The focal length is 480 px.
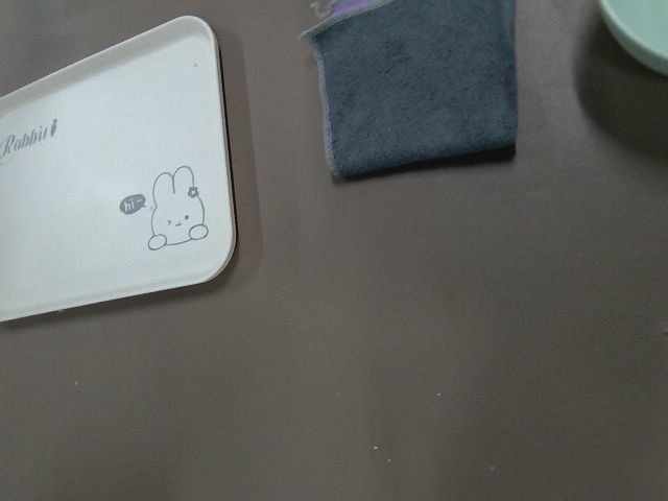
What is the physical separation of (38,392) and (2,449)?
69 millimetres

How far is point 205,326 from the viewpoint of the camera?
37.2cm

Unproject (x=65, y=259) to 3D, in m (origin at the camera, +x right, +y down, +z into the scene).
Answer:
(-0.244, 0.009, 0.436)

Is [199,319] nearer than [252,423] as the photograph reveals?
No

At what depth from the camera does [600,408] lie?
0.267 meters

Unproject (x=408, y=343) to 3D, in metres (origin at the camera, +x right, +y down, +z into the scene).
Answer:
(0.047, 0.061, 0.311)

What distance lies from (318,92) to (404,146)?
0.086 meters

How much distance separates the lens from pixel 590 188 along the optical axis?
0.920ft

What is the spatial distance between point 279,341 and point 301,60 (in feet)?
0.691

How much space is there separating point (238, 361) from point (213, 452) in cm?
7.0

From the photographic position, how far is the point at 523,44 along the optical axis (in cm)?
30.4

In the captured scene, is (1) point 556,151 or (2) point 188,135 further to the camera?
(2) point 188,135

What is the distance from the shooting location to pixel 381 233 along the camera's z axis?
12.84 inches

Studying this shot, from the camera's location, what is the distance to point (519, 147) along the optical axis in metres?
0.298

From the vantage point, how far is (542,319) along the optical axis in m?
0.283

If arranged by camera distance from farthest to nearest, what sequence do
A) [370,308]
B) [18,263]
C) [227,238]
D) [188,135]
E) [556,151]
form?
[18,263] → [188,135] → [227,238] → [370,308] → [556,151]

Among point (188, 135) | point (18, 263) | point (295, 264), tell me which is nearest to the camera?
point (295, 264)

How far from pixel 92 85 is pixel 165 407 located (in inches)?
11.74

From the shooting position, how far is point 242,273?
364mm

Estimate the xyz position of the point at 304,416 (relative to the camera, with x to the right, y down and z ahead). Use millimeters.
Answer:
(-21, 116, 333)

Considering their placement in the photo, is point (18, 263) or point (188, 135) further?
point (18, 263)

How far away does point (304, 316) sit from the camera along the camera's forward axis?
1.119ft

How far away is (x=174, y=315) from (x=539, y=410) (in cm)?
27.0
